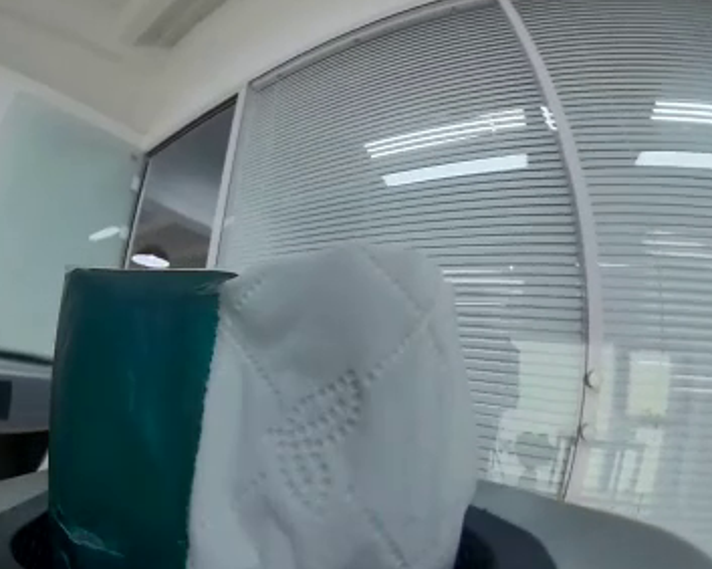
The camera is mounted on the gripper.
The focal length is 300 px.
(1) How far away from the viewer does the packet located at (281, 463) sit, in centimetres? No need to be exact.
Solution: It's 6 centimetres away.
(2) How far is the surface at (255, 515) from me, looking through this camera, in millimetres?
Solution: Close to 55 millimetres.
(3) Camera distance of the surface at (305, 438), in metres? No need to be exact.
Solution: Somewhere near 0.06 metres.
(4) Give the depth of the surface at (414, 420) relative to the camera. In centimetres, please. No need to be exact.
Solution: I'd say 7 centimetres.
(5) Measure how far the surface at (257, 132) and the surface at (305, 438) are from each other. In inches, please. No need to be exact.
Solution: Just about 51 inches.
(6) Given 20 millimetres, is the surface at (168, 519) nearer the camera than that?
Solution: no
